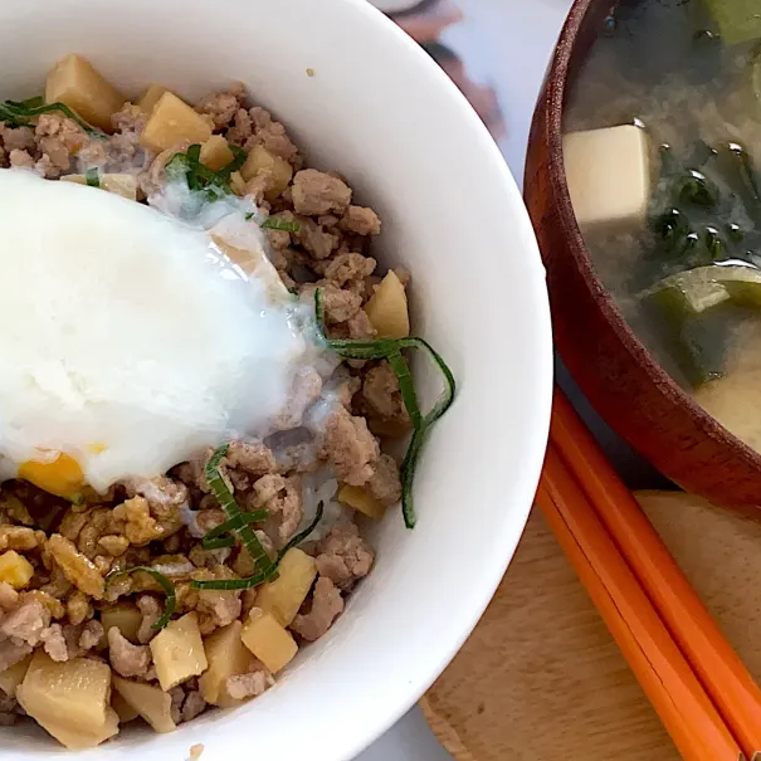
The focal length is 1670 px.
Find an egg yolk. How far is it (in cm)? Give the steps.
Location: (54, 474)
Edges: (18, 471), (83, 478)
Span in the image = sqrt((83 - 18)^2 + (478 - 471)^2) = 65 px
True span: about 1.1 cm
Distance = focal length * true span / span in the image = 1670 * 1.1 / 65 = 28.3 cm
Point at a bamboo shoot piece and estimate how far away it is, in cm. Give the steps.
Location: (69, 699)
Edges: (30, 667), (112, 735)
Span in the image = sqrt((112 - 30)^2 + (735 - 667)^2) = 107 px
True span: about 1.7 cm
Distance = focal length * true span / span in the image = 1670 * 1.7 / 107 = 26.5 cm
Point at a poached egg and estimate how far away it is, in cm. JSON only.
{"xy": [40, 328], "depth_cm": 28.3}
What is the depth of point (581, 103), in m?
0.34
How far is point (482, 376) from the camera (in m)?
0.28
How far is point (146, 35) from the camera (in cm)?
31.1
